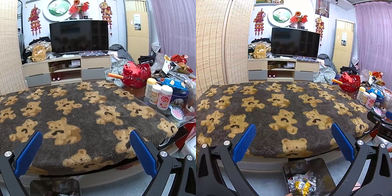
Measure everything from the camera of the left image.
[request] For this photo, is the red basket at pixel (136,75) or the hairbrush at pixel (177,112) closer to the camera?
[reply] The hairbrush.
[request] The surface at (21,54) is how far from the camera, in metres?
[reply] 1.562 metres.
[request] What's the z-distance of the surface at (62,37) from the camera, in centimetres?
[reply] 167.2 centimetres.
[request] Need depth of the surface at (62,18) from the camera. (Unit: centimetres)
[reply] 161.5 centimetres.
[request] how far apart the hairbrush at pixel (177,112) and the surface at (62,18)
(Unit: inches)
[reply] 89.0 inches.
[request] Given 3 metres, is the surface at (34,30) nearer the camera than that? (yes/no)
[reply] Yes.
